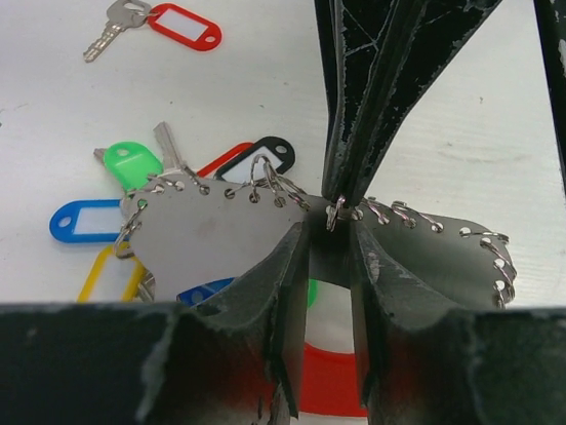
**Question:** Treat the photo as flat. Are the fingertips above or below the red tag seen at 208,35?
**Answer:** In the photo, the fingertips are below the red tag seen at 208,35.

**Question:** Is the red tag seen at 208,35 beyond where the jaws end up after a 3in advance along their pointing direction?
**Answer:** Yes

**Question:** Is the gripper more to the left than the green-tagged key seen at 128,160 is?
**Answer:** No

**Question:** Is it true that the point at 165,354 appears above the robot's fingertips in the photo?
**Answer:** No.

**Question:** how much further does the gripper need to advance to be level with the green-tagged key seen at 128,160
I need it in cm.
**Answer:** Moving straight along its axis, the tool tip reaches the level of the green-tagged key seen at 128,160 after 5.5cm.

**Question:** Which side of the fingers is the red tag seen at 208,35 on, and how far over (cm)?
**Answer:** To be in line with the red tag seen at 208,35, the fingertips should slide 7.3cm left.

